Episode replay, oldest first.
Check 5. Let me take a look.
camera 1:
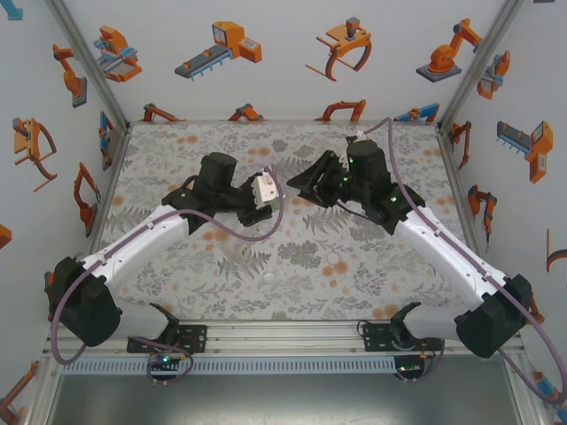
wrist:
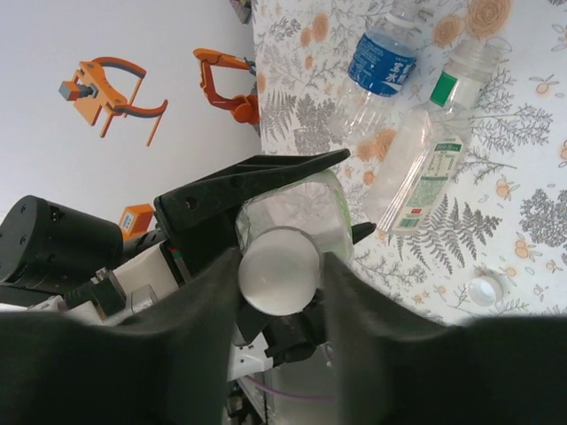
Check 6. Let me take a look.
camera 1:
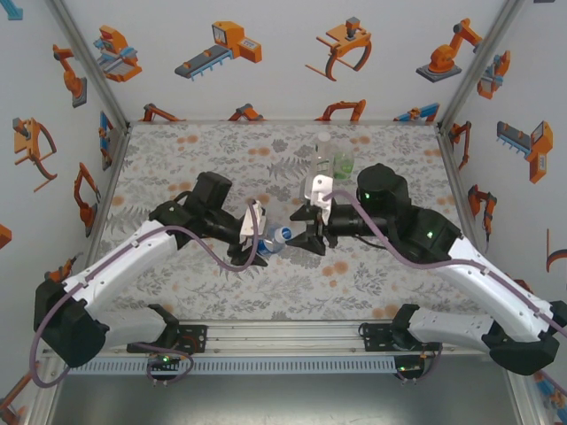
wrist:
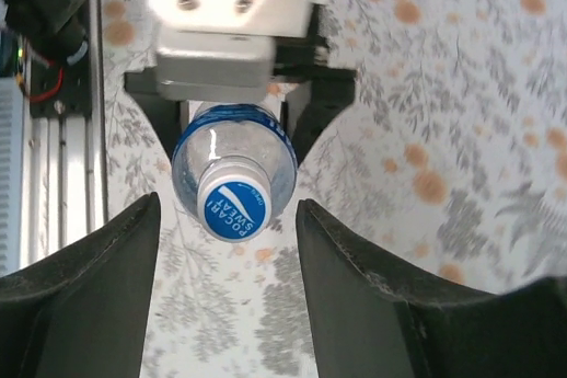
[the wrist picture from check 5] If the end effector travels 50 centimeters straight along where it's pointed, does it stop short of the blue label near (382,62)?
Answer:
No.
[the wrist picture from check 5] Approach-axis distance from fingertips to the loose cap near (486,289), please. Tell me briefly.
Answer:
The gripper's remaining advance to be level with the loose cap near (486,289) is 8.5 centimeters.
